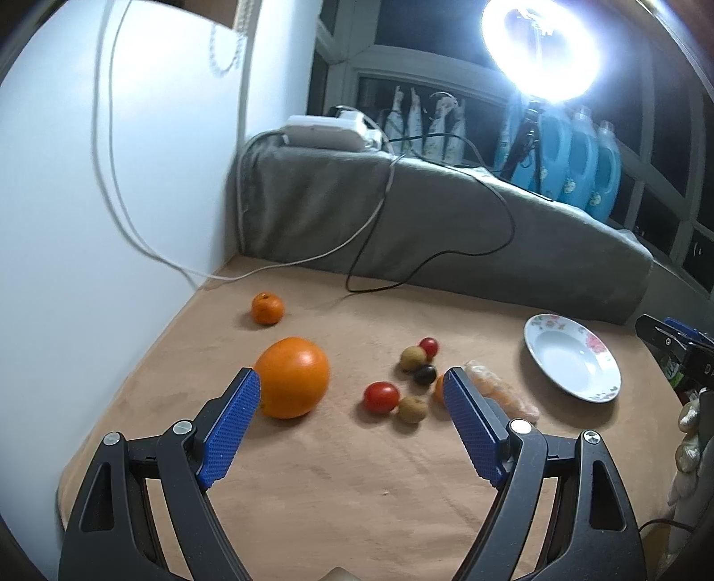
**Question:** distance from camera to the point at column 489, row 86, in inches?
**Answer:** Its depth is about 29.6 inches.

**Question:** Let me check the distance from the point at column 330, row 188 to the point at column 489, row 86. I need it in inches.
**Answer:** 38.1 inches or so.

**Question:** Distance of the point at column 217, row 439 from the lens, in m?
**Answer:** It's 0.068 meters away.

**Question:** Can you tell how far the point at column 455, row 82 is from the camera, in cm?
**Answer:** About 77.1 centimeters from the camera.

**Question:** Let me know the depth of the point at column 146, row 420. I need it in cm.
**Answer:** It's about 17.9 centimeters away.

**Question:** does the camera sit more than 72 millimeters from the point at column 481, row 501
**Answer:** yes

